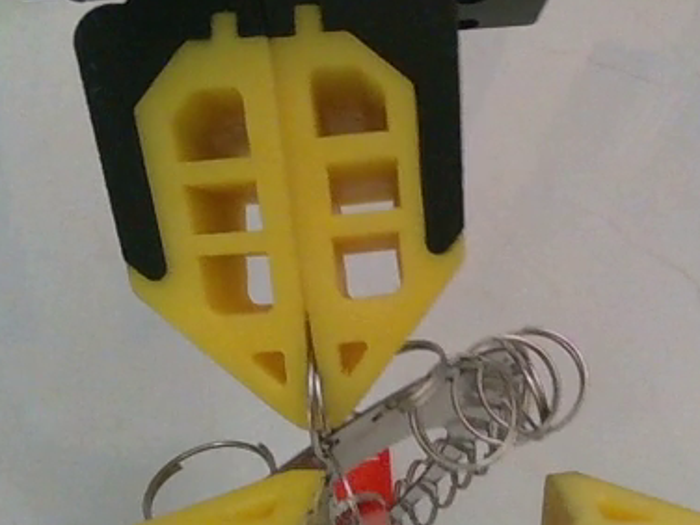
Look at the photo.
From this vantage point, how far off is point (54, 136) in cm? Tell me briefly.
Answer: Estimated at 36.5 centimeters.
i need the depth for point (432, 79)
[cm] Tell me briefly.
Answer: Approximately 10.1 centimeters.
Is point (639, 170) nearer the camera than point (282, 15), or is it the reverse? Answer in a sentence.
Answer: Point (282, 15) is nearer the lens.
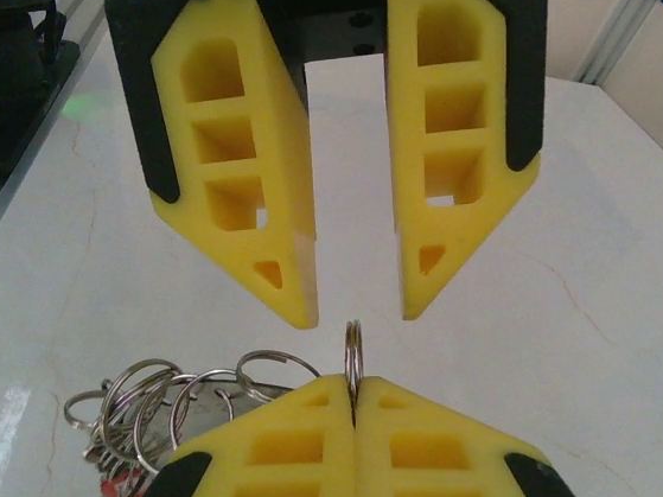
From this vantage point, how far off is point (163, 118) in cm? Tell me briefly.
Answer: Estimated at 8.5 centimeters.
i need the depth for point (448, 276)
[cm] Tell me briefly.
Answer: Approximately 8.8 centimeters.
Is point (529, 1) nearer the camera than point (62, 193), or is it the reverse? Answer in a sentence.
Answer: Point (529, 1) is nearer the lens.
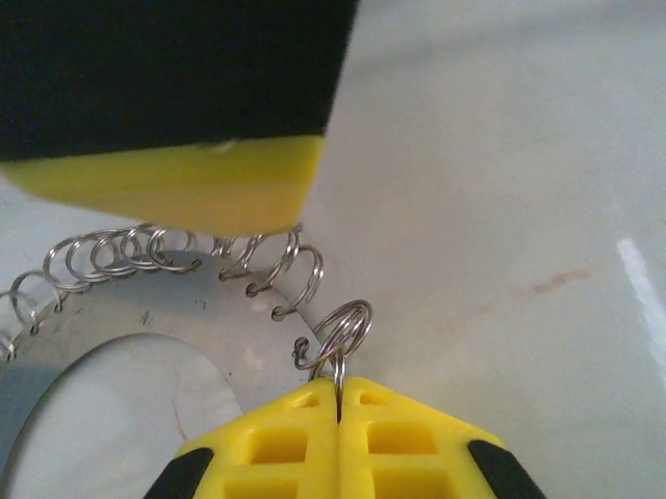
From this vantage point, how far off is point (419, 300) in cm? Tell me briefly.
Answer: Estimated at 11.2 centimeters.
i need the depth for point (185, 342)
[cm] Tell me briefly.
Answer: Approximately 12.8 centimeters.
Is point (390, 58) nearer the camera than point (355, 211), or is it the reverse? Answer in a sentence.
Answer: Point (355, 211) is nearer the lens.
